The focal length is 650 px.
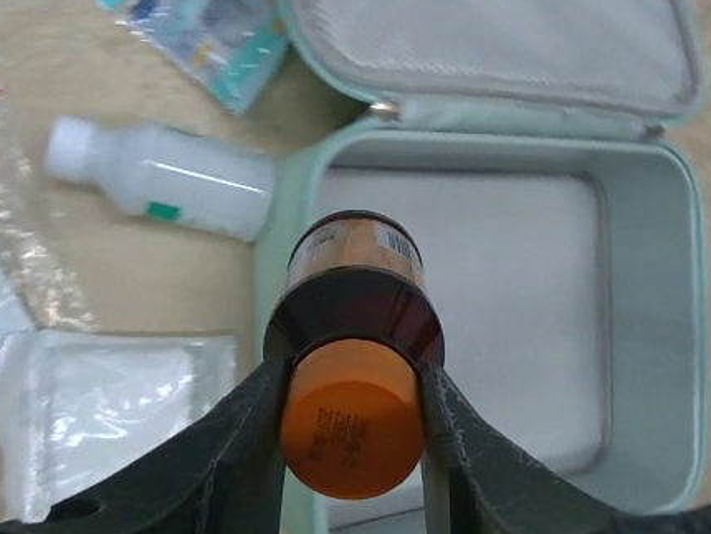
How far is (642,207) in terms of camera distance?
40.6cm

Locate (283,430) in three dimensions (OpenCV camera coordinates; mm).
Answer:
(-11, 26, 102)

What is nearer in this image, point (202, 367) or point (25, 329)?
point (25, 329)

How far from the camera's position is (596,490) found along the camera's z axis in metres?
0.41

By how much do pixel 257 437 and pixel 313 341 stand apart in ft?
0.14

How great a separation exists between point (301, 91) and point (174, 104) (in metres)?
0.07

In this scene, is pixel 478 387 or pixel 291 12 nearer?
pixel 291 12

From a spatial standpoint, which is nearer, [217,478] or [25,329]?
[217,478]

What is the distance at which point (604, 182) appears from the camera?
0.43m

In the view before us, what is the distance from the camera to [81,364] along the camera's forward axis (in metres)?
0.31

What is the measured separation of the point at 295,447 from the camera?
11.8 cm

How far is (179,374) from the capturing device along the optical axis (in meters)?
0.33

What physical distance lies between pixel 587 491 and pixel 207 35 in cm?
36.1

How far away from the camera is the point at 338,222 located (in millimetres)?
200

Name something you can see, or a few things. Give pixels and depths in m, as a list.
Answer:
- white bottle (172, 176): 0.294 m
- amber bottle (354, 296): 0.149 m

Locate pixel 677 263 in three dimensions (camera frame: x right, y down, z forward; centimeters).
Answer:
(19.8, -0.2, 38.5)

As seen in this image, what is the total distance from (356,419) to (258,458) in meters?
0.03

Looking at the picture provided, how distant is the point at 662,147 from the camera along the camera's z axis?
1.195 ft
